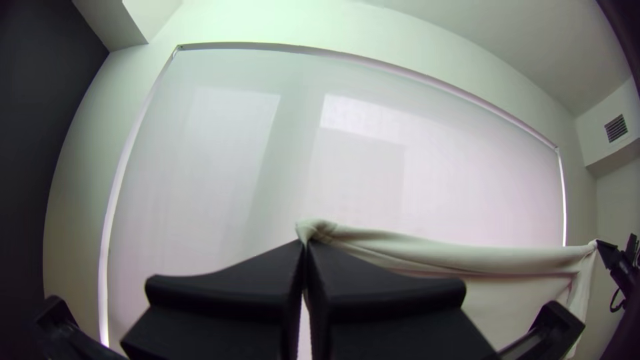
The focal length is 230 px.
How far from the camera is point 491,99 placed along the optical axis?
0.628m

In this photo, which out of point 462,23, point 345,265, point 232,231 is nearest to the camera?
point 345,265

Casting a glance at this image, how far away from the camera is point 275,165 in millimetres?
603

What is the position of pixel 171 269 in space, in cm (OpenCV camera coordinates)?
(-37.6, 23.9, 54.1)

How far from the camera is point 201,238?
0.561 m

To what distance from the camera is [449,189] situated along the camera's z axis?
1.874ft

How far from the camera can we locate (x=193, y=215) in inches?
22.71

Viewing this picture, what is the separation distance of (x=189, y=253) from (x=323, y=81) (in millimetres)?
639

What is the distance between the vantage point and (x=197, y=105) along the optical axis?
66.1 centimetres

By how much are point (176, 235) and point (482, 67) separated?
129.6 cm

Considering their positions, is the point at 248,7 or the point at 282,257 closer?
the point at 282,257

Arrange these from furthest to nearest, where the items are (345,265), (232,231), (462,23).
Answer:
(462,23) → (232,231) → (345,265)

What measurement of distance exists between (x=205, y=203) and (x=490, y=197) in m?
0.867

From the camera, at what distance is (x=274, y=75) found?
0.675 metres

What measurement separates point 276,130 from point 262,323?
24.36 inches

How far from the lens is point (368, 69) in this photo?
0.672 m

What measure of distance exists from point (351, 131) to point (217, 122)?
1.296ft

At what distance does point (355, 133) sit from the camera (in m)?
0.618

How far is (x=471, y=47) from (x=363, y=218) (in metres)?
0.936

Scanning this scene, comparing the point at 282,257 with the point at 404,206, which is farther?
the point at 404,206

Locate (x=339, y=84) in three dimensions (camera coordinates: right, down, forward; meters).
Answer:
(0.108, -0.309, 0.659)

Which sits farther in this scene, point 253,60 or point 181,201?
point 253,60

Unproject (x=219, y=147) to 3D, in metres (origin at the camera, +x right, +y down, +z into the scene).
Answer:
(-0.243, -0.107, 0.622)
